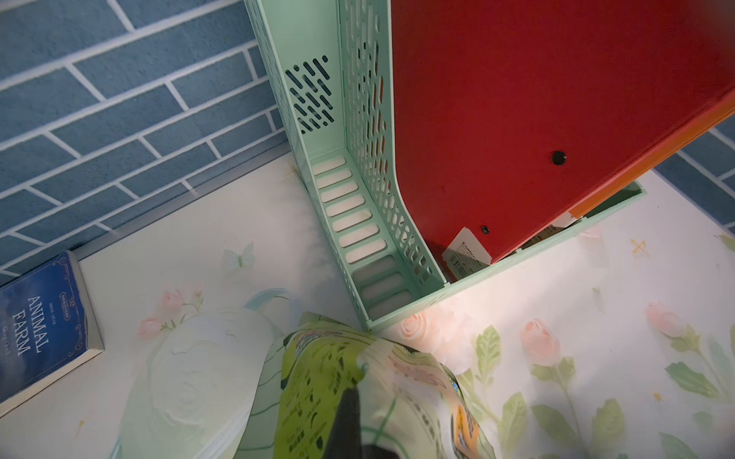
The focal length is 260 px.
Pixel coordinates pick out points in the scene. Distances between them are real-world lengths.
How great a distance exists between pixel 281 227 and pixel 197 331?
0.16 metres

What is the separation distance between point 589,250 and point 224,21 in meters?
0.52

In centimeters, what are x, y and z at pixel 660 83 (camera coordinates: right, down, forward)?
(12.7, -6.4, 10.9)

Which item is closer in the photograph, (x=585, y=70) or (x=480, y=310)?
(x=585, y=70)

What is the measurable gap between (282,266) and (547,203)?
29.4 centimetres

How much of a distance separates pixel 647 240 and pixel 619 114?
1.187 feet

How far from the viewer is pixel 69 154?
0.28 meters

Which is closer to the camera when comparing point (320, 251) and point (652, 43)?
point (652, 43)

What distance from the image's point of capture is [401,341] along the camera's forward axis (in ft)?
1.02

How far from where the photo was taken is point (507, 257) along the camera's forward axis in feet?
0.84

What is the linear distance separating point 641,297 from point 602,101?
1.104 ft

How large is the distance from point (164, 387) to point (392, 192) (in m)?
0.34

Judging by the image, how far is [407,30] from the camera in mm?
221

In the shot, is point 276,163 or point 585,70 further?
point 276,163

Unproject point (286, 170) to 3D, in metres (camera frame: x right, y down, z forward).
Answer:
(-0.115, -0.111, 0.404)

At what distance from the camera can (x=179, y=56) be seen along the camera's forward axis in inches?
10.79

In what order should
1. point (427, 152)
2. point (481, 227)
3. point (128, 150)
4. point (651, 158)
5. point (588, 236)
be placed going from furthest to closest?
1. point (588, 236)
2. point (128, 150)
3. point (427, 152)
4. point (481, 227)
5. point (651, 158)

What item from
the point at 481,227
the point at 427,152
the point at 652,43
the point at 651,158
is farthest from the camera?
the point at 427,152

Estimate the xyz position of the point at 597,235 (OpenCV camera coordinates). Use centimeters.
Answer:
(33.2, -1.4, 35.7)

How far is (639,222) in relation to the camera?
365mm

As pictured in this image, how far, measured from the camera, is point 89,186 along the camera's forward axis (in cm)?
32.1

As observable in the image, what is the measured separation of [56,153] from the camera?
278 millimetres

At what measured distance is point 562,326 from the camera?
31.4 centimetres
